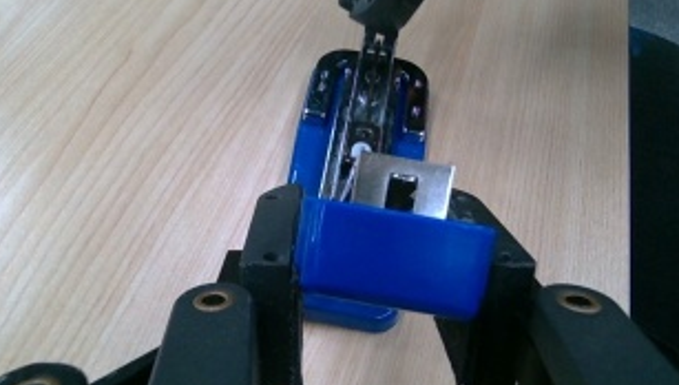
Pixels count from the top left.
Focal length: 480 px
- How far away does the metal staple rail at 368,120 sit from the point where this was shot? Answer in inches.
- 7.7 inches
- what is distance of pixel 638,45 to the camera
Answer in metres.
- 0.332 metres
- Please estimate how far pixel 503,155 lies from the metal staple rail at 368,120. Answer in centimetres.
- 7.0 centimetres
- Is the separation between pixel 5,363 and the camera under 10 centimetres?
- no
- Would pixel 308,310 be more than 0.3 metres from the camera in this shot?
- no
